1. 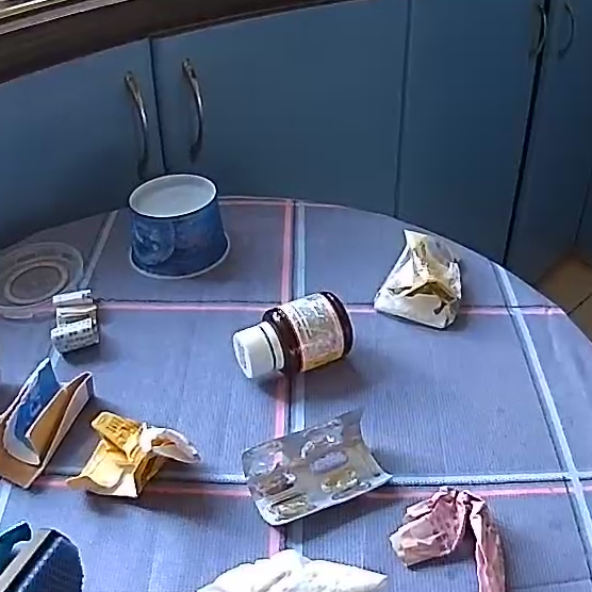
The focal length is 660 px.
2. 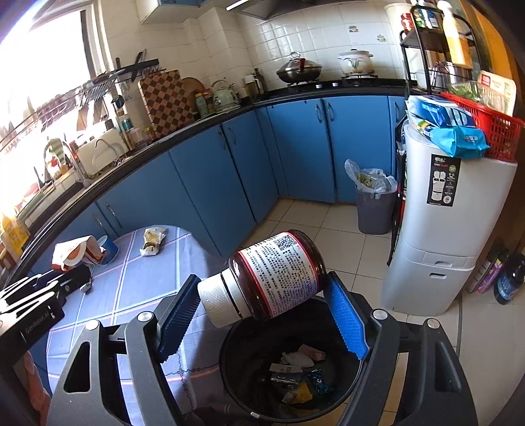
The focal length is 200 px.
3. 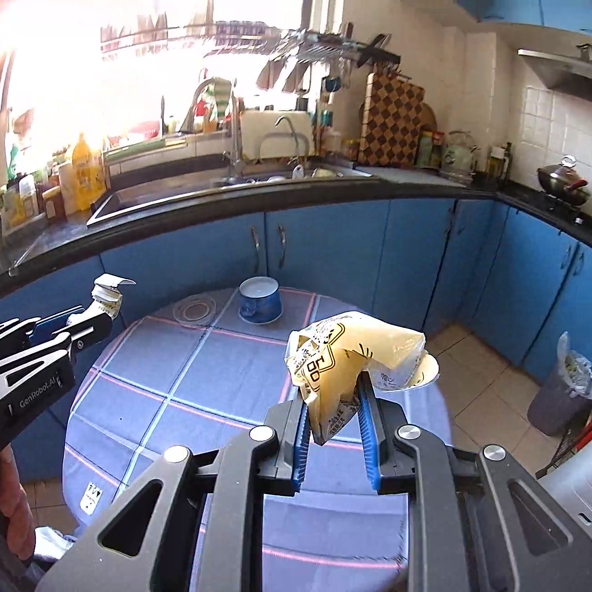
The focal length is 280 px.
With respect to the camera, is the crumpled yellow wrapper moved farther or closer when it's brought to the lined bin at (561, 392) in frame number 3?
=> farther
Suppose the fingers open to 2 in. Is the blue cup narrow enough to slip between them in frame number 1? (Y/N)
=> N
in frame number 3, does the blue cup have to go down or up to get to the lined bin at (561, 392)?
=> down
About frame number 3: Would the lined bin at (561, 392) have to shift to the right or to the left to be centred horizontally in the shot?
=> left
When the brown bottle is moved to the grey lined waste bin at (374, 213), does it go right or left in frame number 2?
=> right
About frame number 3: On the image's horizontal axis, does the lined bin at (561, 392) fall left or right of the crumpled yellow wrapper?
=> right
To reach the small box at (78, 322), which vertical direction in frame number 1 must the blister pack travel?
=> up
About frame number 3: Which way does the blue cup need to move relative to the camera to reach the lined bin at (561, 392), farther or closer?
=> farther
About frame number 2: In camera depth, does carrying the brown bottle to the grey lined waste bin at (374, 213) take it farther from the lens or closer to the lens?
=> farther
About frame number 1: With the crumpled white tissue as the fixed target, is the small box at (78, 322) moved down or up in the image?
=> down
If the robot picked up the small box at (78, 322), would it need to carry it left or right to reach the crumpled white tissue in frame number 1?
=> right
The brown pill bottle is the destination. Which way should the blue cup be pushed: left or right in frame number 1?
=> right
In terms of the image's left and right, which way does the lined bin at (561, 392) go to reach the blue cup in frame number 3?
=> left
